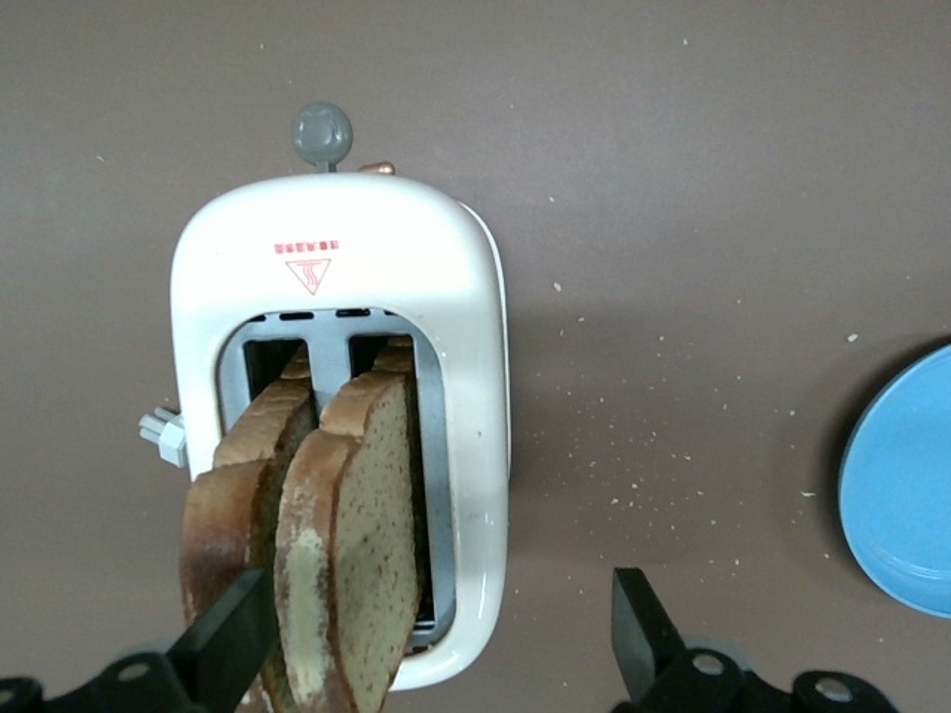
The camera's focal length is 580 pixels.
1. What lateral offset do the fingertips have to make up to be aligned with the blue plate at [896, 467]? Spell it out.
right twenty-nine centimetres
2. What lateral offset do the fingertips have to make up to be aligned with the toaster at [332, 263]? Spell it out.
left four centimetres
3. What lateral offset do the fingertips have to make up to be aligned with the slice at [345, 557]? Spell it out.
left three centimetres
4. How much does the wrist need to advance for the fingertips to be even with the toaster at [332, 263]? Spell it out.
six centimetres
5. My camera shows the toaster at [332, 263]; should I move up or down in this frame to point straight at it?
up
6. how far do the fingers have to go forward to get to the blue plate at [896, 467]
Spell it out.
twenty-two centimetres
